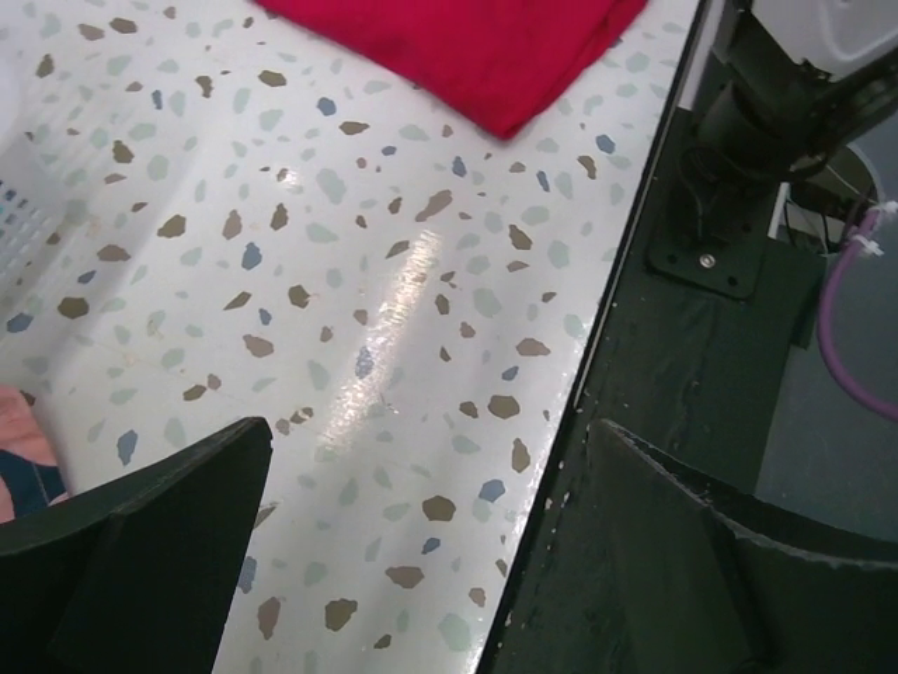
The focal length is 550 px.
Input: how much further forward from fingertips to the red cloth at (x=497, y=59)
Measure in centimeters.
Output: Approx. 31.0 cm.
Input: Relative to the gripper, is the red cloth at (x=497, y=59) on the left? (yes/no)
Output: No.
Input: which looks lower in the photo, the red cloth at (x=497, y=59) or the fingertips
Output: The fingertips.
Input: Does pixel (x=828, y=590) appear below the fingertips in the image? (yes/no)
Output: Yes.
